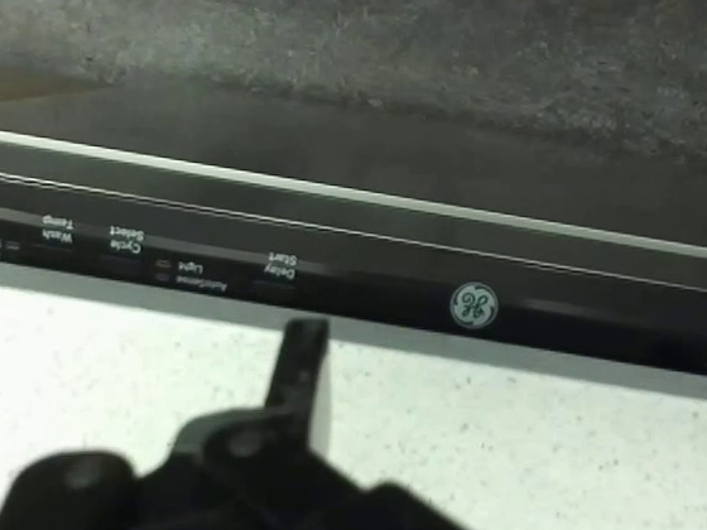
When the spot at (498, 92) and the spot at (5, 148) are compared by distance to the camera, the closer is the spot at (5, 148).
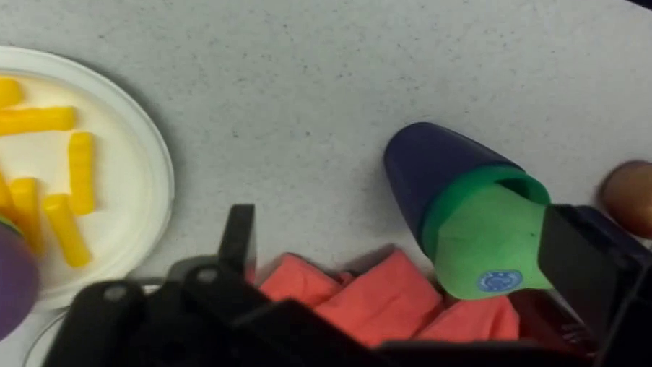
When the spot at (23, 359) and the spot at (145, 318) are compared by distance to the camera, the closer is the spot at (145, 318).
